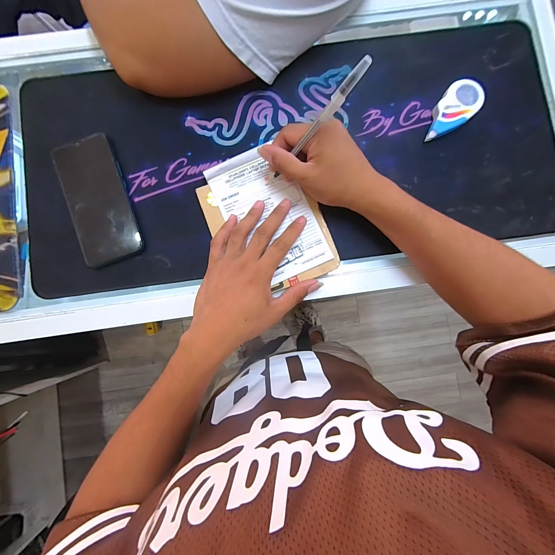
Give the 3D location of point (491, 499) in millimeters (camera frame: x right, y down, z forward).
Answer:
(118, 123, 147)

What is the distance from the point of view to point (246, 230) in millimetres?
312

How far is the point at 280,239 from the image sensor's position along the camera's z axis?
0.31m

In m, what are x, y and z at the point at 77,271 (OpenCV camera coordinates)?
(-0.247, -0.008, 0.330)

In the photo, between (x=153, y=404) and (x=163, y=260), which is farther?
(x=163, y=260)

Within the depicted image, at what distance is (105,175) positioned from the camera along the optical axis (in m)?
0.34

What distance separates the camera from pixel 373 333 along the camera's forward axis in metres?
1.40

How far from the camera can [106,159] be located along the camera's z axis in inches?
13.42

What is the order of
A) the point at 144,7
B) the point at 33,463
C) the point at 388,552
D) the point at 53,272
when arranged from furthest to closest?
the point at 33,463, the point at 53,272, the point at 144,7, the point at 388,552

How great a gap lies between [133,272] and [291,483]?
286 mm

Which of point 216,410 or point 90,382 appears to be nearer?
point 216,410

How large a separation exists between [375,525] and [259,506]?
7.2 cm

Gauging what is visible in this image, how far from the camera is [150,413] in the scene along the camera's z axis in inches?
11.30

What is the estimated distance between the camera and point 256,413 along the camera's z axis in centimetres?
28.0

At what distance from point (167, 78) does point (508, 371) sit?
473 millimetres

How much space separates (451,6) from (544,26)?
122 millimetres

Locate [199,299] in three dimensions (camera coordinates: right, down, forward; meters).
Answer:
(-0.092, 0.027, 0.316)

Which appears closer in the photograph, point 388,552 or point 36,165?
point 388,552

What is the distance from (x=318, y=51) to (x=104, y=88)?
0.939ft

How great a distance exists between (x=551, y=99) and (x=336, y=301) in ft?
3.62

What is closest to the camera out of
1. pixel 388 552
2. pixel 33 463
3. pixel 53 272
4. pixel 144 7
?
pixel 388 552

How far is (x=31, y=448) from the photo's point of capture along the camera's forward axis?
4.018 feet

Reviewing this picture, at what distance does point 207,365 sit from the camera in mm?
290
